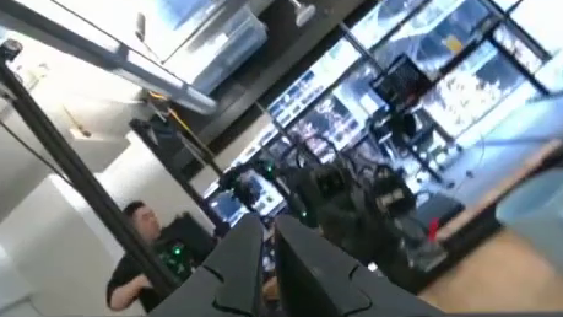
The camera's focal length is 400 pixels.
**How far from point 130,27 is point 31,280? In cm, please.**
Around 298.4 cm

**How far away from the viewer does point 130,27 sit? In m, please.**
Around 3.514 m

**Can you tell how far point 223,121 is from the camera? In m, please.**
Around 4.764 m

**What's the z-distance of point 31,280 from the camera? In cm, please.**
Around 415.6 cm

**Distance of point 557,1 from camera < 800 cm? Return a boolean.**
True

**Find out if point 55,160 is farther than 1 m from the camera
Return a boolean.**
False

